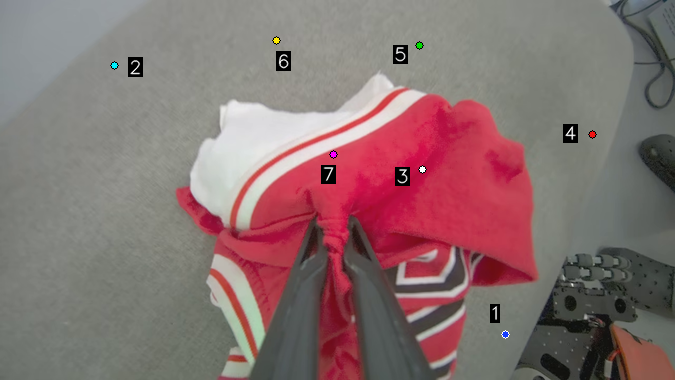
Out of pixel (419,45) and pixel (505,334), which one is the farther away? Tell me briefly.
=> Pixel (419,45), by depth.
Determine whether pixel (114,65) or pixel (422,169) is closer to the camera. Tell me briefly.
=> Pixel (422,169) is nearer the lens.
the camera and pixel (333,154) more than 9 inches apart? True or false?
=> false
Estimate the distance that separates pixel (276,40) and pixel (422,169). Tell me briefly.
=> About 8 inches apart.
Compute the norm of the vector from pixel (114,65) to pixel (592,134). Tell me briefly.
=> It comes to 19 inches.
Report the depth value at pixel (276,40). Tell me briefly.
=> 9 inches from the camera.
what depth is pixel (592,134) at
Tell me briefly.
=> Depth: 10 inches.
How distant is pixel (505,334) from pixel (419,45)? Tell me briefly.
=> roughly 11 inches
